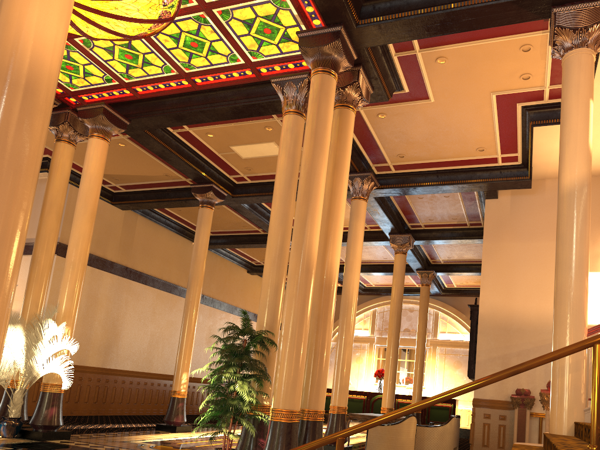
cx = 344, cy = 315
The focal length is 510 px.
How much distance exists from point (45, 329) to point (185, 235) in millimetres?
9298

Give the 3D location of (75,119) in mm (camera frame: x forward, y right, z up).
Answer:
(9487, -4983, 3649)

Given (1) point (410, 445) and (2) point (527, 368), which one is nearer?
(2) point (527, 368)

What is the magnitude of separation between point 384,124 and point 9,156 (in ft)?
25.6

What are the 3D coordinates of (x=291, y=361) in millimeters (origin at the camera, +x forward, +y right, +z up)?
(6178, -582, -551)

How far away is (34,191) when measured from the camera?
9.29ft

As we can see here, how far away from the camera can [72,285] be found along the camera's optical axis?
8792mm

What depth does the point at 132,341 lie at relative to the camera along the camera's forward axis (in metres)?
15.4

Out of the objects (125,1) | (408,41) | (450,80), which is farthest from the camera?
(450,80)

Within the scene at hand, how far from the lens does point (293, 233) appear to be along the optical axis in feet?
21.3

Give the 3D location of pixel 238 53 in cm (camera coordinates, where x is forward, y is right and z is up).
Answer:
(777, -161, 400)

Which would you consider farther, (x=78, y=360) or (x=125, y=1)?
(x=78, y=360)

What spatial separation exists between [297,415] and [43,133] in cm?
417

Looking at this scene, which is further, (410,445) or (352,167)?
(352,167)

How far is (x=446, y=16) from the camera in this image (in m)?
6.35

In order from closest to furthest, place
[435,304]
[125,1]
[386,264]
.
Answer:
1. [125,1]
2. [386,264]
3. [435,304]

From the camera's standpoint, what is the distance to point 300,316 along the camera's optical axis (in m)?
6.28

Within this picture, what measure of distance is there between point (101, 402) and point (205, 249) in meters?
5.70

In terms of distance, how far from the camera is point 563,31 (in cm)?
602

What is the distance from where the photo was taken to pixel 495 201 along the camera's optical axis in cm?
1171

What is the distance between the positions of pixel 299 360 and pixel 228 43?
4989 millimetres

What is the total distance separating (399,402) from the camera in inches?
782

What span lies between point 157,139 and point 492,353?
8404mm
